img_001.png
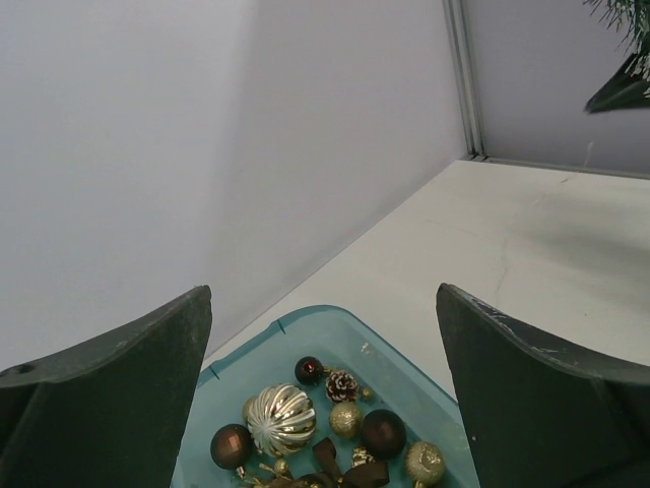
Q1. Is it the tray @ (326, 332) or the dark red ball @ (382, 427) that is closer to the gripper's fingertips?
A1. The dark red ball

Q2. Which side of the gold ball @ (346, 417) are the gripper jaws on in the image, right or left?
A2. Left

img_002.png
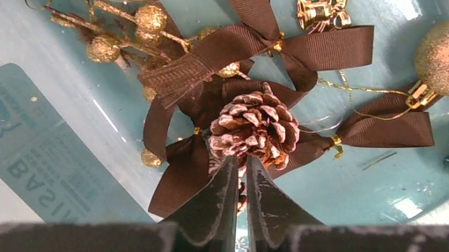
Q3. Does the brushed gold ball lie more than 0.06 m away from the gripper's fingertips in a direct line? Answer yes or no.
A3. Yes

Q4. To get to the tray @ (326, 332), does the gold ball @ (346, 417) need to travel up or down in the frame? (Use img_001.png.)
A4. Up

